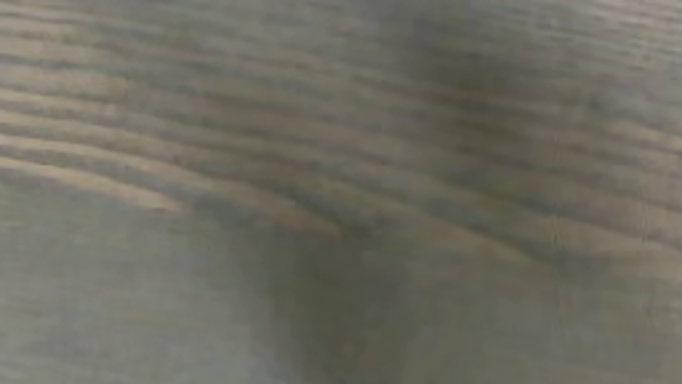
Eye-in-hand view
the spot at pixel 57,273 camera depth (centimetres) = 33.9
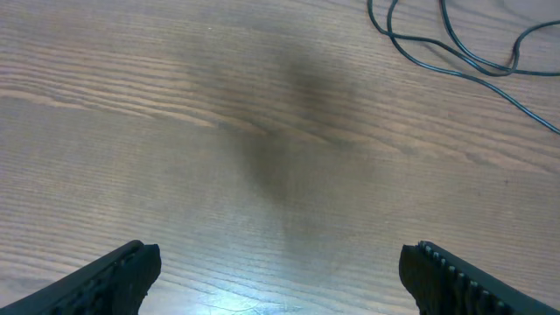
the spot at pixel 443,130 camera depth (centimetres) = 34.8
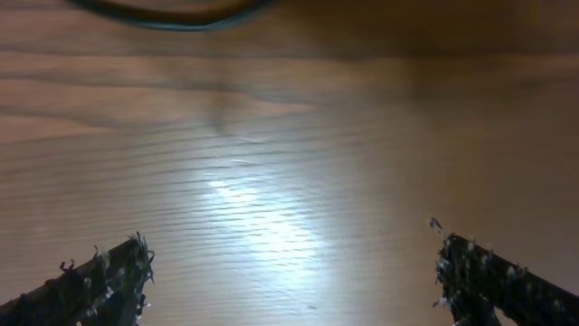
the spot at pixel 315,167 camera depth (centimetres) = 15.5
